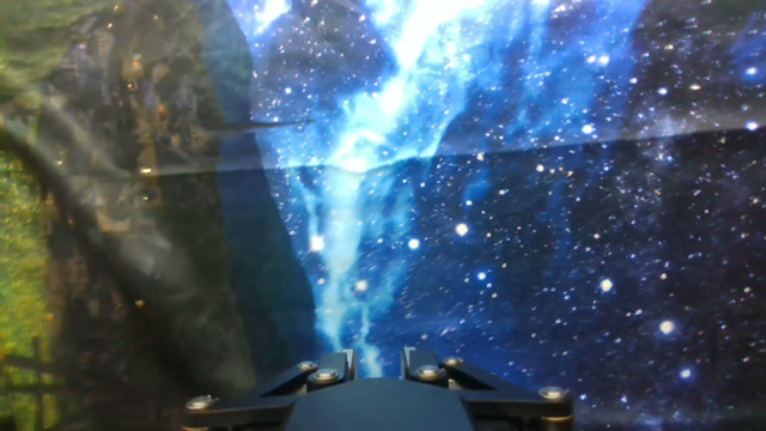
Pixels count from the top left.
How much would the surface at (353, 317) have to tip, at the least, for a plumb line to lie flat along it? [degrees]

90

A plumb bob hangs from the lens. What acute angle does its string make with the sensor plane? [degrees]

81

